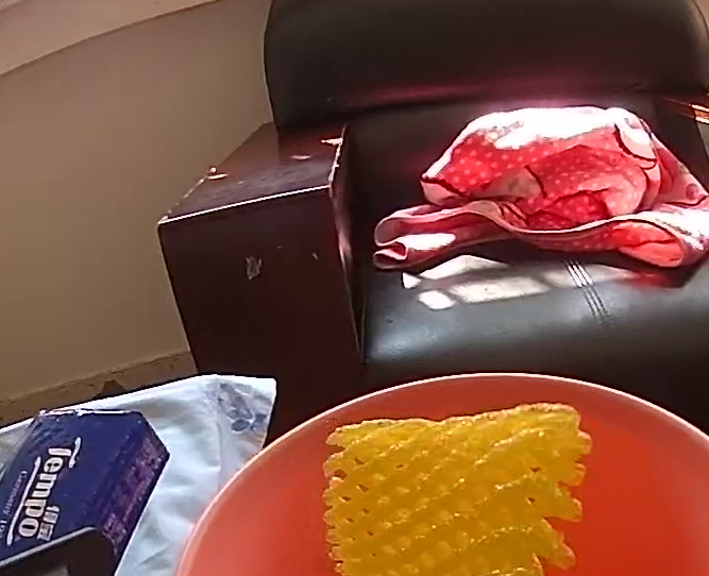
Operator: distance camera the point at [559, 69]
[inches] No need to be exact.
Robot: 42
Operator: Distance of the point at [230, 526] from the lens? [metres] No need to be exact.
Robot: 0.26
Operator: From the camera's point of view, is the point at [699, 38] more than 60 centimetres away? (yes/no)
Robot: Yes.
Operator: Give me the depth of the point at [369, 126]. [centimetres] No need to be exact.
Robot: 108
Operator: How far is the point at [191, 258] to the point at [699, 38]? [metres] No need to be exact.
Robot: 0.97
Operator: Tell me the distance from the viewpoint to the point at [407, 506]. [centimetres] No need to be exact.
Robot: 14
